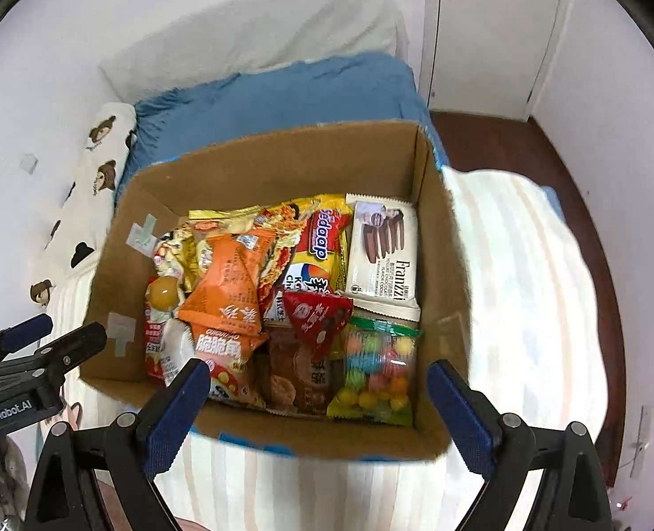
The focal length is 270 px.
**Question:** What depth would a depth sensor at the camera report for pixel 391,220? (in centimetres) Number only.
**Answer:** 23.6

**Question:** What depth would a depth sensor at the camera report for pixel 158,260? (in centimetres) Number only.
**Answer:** 26.5

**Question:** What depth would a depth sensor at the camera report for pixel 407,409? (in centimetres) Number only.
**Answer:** 20.6

